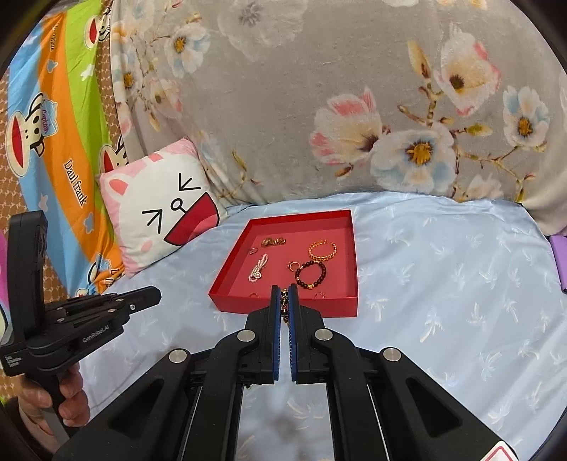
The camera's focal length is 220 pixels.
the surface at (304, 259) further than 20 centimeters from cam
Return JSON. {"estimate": true}
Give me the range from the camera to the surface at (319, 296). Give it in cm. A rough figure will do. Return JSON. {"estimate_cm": 36}
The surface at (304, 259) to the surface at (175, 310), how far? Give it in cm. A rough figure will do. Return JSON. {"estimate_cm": 29}
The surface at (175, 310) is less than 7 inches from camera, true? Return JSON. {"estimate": false}
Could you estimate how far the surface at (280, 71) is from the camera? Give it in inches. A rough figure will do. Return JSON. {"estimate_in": 15}
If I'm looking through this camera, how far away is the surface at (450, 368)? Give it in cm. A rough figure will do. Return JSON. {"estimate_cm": 19}
